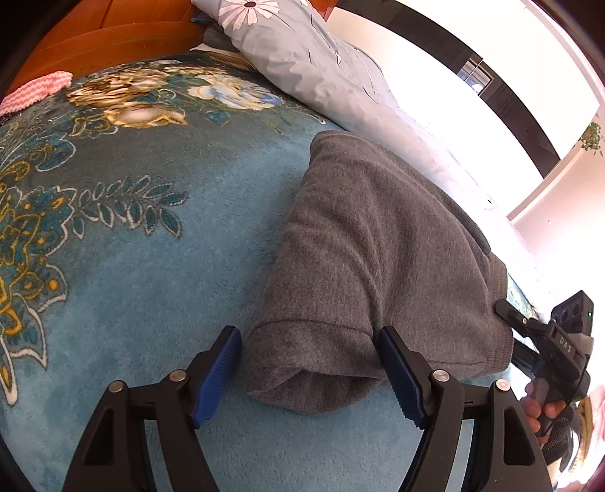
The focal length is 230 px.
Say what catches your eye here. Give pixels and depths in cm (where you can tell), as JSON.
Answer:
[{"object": "teal floral blanket", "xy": [151, 265], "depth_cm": 11.7}, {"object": "pink zigzag cloth", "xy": [34, 92]}, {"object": "grey fleece garment", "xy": [378, 242], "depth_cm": 12.4}]

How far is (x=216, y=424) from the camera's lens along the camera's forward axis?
0.290 ft

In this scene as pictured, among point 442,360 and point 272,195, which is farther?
point 272,195

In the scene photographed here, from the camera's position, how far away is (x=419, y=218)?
0.443 ft

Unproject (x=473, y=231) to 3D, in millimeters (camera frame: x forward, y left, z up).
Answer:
(184, -165, 34)

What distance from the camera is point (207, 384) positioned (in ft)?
0.228

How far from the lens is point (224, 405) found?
0.096 m

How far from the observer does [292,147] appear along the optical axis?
0.279 meters

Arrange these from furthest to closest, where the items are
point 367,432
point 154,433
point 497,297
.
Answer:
point 497,297, point 367,432, point 154,433

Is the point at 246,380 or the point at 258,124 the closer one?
the point at 246,380

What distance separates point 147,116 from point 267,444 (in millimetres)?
354

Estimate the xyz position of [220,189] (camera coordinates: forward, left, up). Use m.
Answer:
(0.179, 0.072, 0.065)

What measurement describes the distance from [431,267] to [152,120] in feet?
1.088

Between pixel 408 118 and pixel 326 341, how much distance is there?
1.246 meters

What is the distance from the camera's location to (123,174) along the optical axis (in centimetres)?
14.0

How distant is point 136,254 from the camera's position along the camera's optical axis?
11.5 cm

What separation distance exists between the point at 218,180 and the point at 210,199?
2.8 cm

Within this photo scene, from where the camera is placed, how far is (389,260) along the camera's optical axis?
0.411ft
